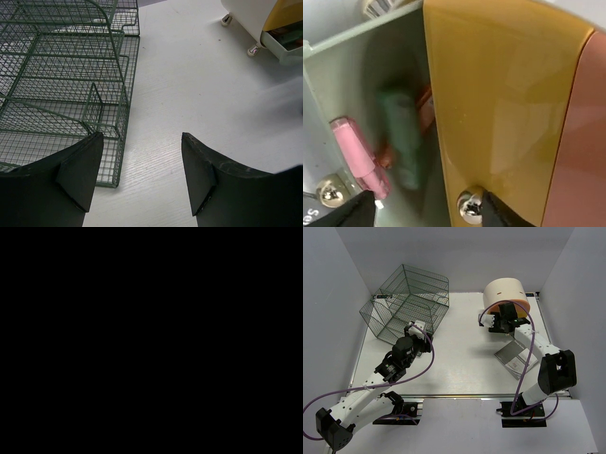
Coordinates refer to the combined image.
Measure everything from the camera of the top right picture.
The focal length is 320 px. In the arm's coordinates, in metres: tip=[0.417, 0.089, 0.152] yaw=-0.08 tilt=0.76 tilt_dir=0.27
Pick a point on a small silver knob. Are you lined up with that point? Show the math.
Small silver knob: pixel (469, 204)
Spot straight below the gripper: (308, 98)
Gap right in the image ≈ 0.032 m
Gap up in the image ≈ -0.029 m
Image right, in the arm's axes = (cos(yaw), sin(yaw)) = (cos(-0.08), sin(-0.08)) = (0.997, -0.080)
Image up, in the arm's axes = (-sin(yaw), cos(yaw)) = (0.080, 0.997)
Move = gap right · image right + gap up · image up = 0.032 · (0.997, -0.080) + (-0.029) · (0.080, 0.997) = (0.030, -0.031) m
New position = tip + move = (0.417, 0.089) + (0.030, -0.031) = (0.447, 0.058) m
Distance to move = √(0.030² + (-0.031)²) = 0.043 m
Lined up (within 0.02 m)? 0.043 ≥ 0.02, so no
